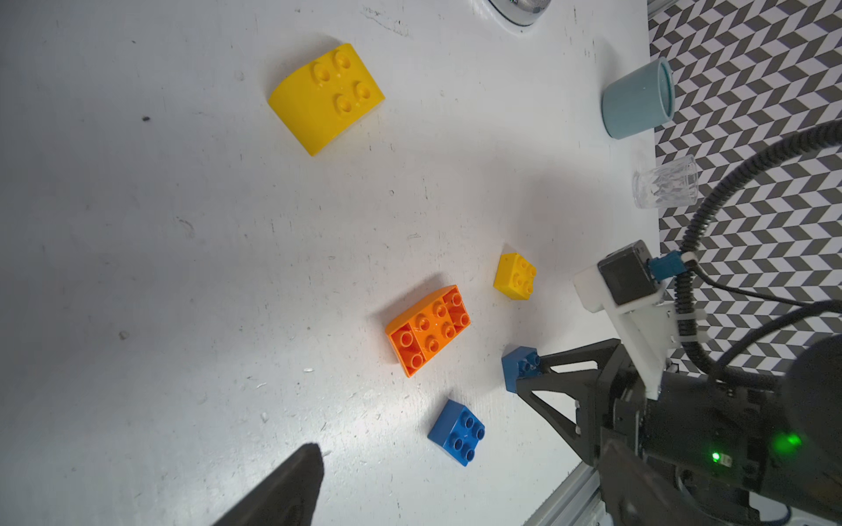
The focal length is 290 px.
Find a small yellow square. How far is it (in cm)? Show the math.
Location: (515, 271)
Edge pixels: (497, 271), (533, 280)
Apparent size = sqrt((533 - 497)^2 + (280 - 271)^2) = 37 px
Actual size: about 3.7 cm
Distance from the camera = focal length * actual size / apparent size = 290 * 3.7 / 37 = 29.0 cm
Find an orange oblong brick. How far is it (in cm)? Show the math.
Location: (428, 325)
Edge pixels: (395, 352), (463, 304)
Apparent size = sqrt((463 - 395)^2 + (352 - 304)^2) = 83 px
Actual size: about 6.3 cm
Distance from the camera = focal length * actual size / apparent size = 290 * 6.3 / 83 = 22.0 cm
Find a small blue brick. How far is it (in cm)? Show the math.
Location: (457, 431)
Edge pixels: (439, 416), (476, 445)
Apparent size = sqrt((476 - 439)^2 + (445 - 416)^2) = 47 px
Actual size: about 3.7 cm
Distance from the camera = focal length * actual size / apparent size = 290 * 3.7 / 47 = 22.8 cm
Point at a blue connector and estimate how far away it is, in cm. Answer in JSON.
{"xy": [668, 265], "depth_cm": 18.1}
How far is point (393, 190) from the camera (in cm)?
21.2
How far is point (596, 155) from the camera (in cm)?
41.4
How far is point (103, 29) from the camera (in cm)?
12.5
